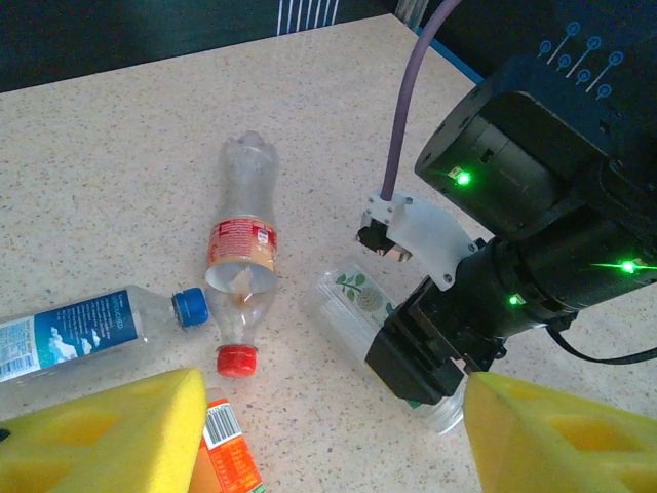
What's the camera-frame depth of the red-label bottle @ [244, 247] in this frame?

336 mm

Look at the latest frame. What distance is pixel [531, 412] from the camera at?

69 mm

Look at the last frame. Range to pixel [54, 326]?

277 mm

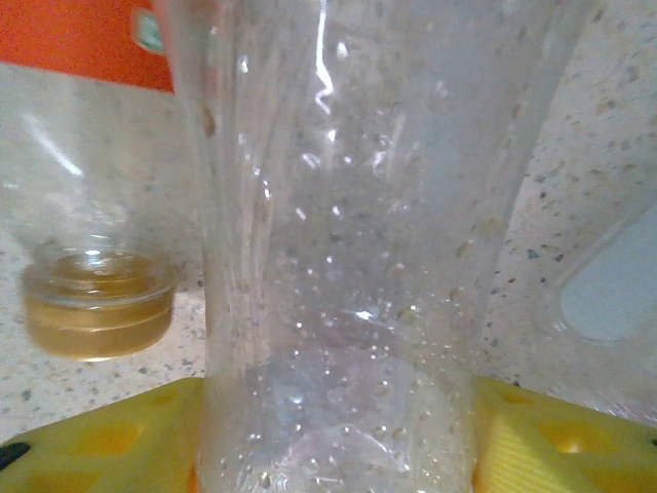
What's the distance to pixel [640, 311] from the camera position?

148 mm

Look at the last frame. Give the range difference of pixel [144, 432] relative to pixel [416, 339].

-70 mm

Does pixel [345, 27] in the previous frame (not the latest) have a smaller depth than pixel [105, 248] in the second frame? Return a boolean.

False

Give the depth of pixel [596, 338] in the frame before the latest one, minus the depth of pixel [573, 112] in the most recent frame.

307 mm

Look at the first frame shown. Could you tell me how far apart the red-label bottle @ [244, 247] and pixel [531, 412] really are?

289 mm

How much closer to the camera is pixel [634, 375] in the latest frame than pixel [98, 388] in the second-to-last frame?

156 mm

